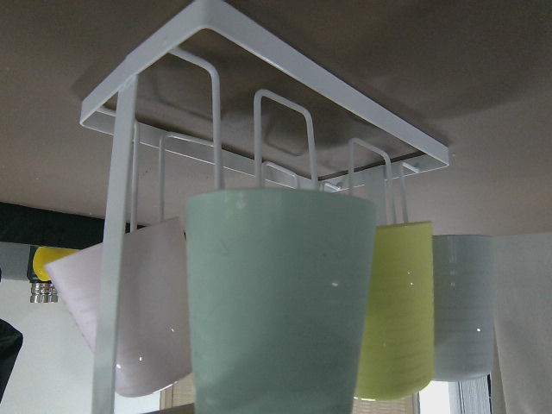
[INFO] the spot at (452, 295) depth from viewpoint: 229 mm.
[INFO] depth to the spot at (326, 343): 125 mm.
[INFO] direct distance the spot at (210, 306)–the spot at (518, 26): 172 mm.
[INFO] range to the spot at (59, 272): 198 mm.
